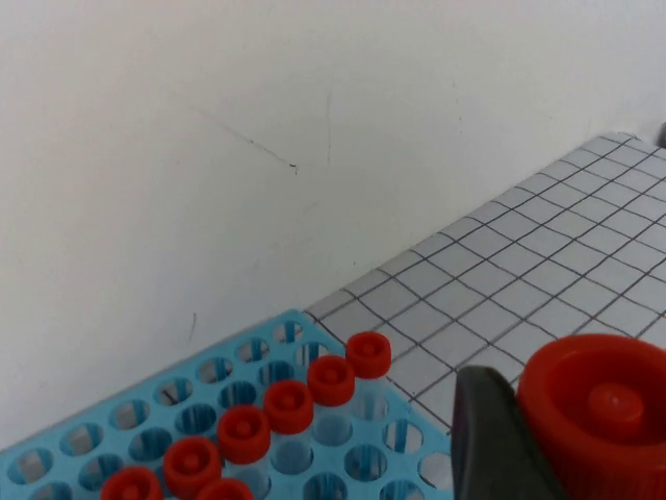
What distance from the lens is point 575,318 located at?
0.57m

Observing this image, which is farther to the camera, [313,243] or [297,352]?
[313,243]

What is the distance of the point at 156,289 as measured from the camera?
469mm

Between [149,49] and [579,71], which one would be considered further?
[579,71]

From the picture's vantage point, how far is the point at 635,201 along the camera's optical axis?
74.7cm

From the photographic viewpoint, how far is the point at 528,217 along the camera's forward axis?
0.72 m

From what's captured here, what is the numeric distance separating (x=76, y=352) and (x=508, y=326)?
356 mm

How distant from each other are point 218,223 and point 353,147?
137 millimetres

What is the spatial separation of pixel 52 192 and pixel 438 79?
1.127ft

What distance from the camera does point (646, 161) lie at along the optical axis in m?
0.84

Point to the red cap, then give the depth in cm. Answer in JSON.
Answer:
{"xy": [604, 400], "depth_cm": 10.3}

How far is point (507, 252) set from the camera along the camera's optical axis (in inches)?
26.11

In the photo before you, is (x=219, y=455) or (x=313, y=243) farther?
(x=313, y=243)

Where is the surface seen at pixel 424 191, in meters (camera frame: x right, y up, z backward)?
(0.089, 0.066, -0.634)

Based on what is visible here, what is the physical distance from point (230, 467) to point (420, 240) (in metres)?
0.39

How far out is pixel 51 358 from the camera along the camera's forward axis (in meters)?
0.44

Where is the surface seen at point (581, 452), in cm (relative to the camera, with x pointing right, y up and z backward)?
(3.5, -2.8, -9.2)

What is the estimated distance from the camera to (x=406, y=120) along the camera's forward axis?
22.30 inches
